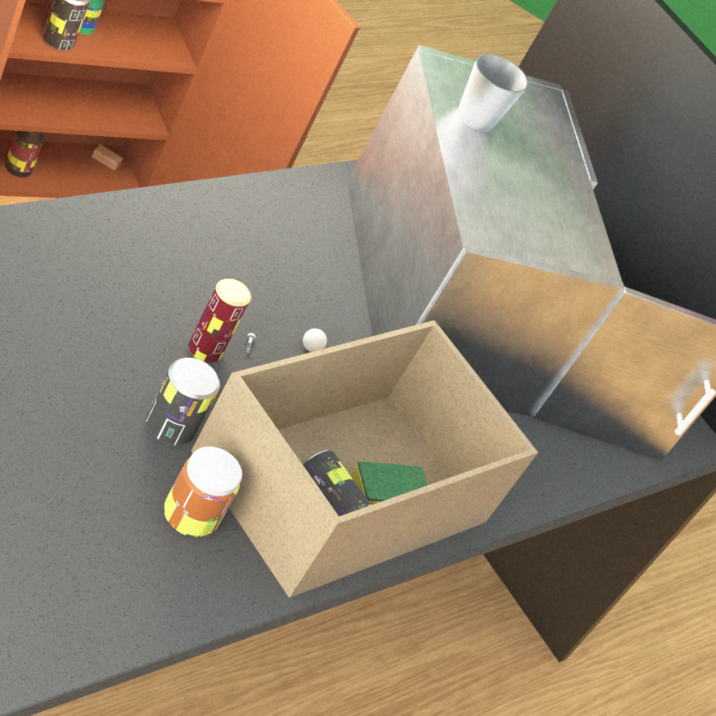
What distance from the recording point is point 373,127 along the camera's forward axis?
412.0 centimetres

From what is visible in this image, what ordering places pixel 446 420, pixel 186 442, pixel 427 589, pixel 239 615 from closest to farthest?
pixel 239 615
pixel 186 442
pixel 446 420
pixel 427 589

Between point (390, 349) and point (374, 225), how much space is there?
14.34 inches

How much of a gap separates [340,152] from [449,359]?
1.728 m

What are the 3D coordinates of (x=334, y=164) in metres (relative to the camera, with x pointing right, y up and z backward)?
(-0.042, 0.343, -2.823)

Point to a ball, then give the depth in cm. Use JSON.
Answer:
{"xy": [314, 340], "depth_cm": 244.6}

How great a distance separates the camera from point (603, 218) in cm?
284.7

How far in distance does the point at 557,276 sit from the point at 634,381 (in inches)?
10.51

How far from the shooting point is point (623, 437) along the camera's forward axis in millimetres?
2595

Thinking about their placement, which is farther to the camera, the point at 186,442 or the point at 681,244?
the point at 681,244

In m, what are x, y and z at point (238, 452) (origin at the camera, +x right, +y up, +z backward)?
(-0.162, -0.127, -2.152)

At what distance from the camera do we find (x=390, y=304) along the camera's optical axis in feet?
8.224

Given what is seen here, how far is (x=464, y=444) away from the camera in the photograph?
2.362 metres

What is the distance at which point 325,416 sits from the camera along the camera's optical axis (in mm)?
2385

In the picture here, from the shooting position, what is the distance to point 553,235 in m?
2.403

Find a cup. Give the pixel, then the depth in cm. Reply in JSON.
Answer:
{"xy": [491, 92], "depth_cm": 245.0}

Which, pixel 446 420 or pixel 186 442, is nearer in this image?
pixel 186 442

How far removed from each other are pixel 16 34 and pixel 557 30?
107.5cm

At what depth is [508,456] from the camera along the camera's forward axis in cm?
229.8
